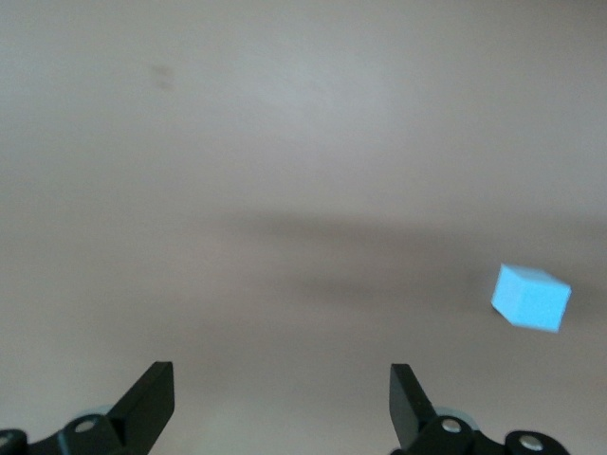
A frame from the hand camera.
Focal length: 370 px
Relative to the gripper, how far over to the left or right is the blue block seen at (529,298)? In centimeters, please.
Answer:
right 29.6 cm
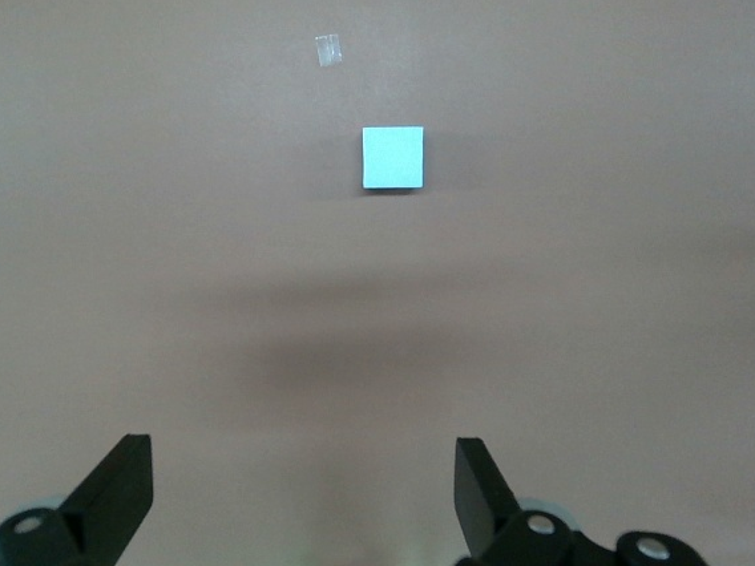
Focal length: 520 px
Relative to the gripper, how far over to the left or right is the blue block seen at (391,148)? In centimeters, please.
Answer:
right 6.4 cm
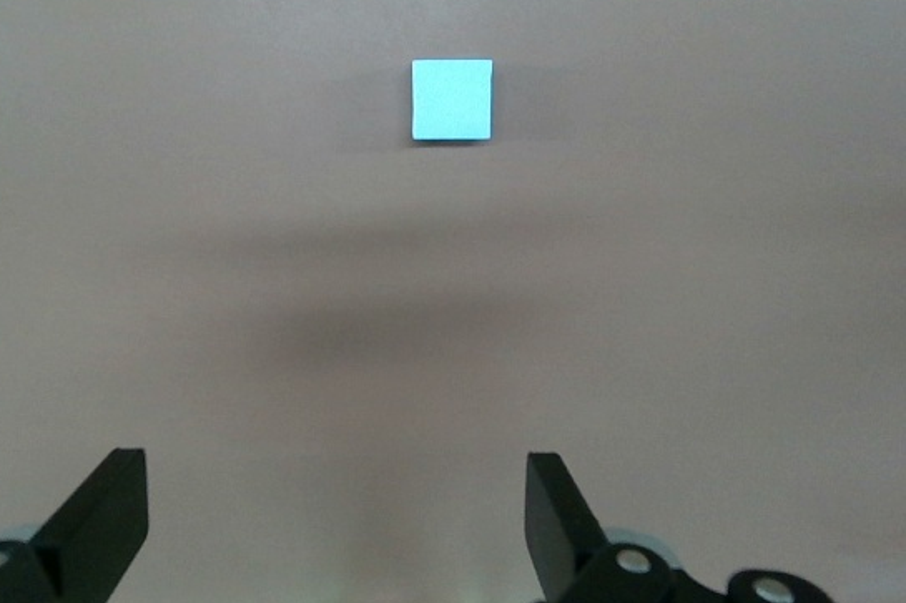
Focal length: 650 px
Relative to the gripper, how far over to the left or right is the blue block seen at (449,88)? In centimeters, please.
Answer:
right 6.4 cm
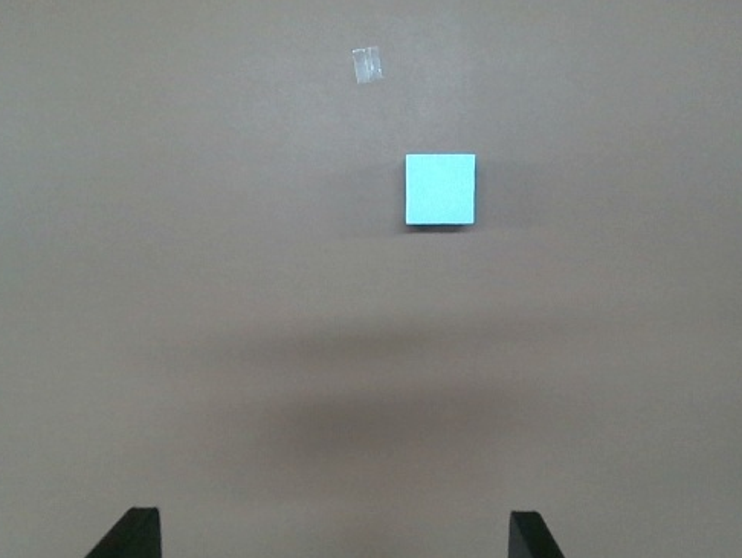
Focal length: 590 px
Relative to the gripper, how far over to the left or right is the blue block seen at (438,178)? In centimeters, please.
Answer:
right 6.7 cm
